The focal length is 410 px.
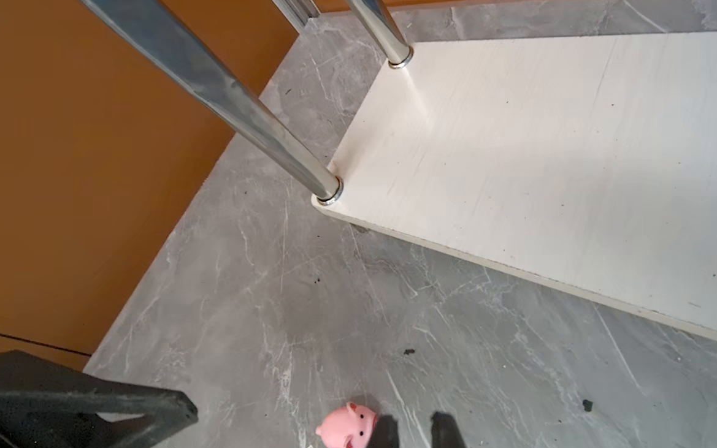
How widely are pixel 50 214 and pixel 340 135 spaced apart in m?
0.386

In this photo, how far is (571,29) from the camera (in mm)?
407

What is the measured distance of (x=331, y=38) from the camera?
0.670m

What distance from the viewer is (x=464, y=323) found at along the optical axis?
342 mm

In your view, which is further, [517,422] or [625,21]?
[625,21]

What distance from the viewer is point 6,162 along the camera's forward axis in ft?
1.807

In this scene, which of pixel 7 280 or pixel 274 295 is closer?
pixel 274 295

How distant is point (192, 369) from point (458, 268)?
12.84 inches

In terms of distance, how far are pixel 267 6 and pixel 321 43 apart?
0.454 ft

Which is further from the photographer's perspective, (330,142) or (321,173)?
(330,142)

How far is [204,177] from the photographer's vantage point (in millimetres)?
718

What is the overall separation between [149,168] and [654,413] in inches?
26.37

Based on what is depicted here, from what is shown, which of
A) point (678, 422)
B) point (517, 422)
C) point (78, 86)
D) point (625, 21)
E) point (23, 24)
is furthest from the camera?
point (78, 86)

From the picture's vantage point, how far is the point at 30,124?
557mm

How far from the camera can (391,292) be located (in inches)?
15.59

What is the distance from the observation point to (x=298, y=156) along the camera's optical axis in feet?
1.178

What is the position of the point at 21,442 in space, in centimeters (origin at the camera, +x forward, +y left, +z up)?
(20.3, 14.1, -8.7)

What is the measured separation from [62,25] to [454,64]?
49.3cm

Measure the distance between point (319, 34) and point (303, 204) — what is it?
324mm

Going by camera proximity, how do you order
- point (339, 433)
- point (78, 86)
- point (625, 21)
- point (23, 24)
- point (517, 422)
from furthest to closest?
point (78, 86)
point (23, 24)
point (625, 21)
point (339, 433)
point (517, 422)

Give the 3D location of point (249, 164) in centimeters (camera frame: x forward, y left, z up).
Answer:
(63.1, 15.5, 8.4)

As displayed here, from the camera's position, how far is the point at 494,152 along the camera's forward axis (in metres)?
0.317

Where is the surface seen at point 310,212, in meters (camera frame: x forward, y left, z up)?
(0.511, 0.055, 0.014)
